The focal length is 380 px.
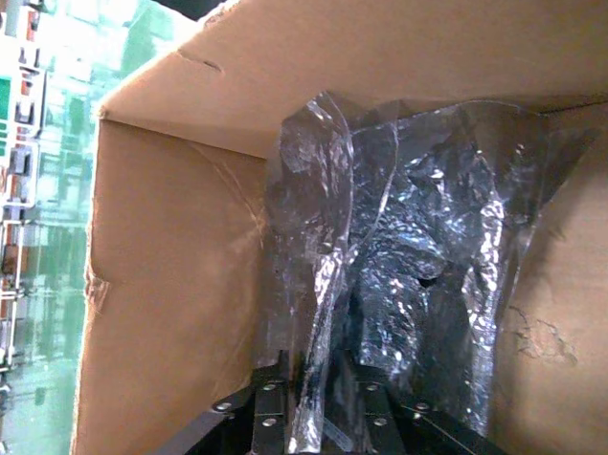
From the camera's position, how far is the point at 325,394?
0.520ft

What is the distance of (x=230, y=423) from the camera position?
127 millimetres

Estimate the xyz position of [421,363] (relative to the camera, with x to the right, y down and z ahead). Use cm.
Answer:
(5.7, 6.6, 18.2)

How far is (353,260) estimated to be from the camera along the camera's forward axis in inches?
7.53

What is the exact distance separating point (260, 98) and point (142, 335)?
6.52 inches

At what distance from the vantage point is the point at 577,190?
152 mm

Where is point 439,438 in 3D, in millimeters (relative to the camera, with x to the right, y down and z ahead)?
(41, 64, 114)

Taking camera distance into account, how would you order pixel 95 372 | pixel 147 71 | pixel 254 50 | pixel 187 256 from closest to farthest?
pixel 254 50
pixel 147 71
pixel 95 372
pixel 187 256

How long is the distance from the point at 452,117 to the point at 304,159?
0.075 m

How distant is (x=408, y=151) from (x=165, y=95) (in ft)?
0.417

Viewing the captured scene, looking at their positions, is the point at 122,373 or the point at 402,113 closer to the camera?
the point at 402,113

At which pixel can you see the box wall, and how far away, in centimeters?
(170, 286), 25.3 centimeters

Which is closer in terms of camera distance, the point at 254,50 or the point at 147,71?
the point at 254,50

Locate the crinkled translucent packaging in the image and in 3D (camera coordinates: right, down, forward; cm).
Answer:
(419, 237), at (5.8, 0.5, 18.8)

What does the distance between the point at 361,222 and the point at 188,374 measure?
0.169 m

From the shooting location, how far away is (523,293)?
17.3cm

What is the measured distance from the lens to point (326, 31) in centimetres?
12.4

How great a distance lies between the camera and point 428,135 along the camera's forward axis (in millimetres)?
182

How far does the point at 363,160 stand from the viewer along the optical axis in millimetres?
197
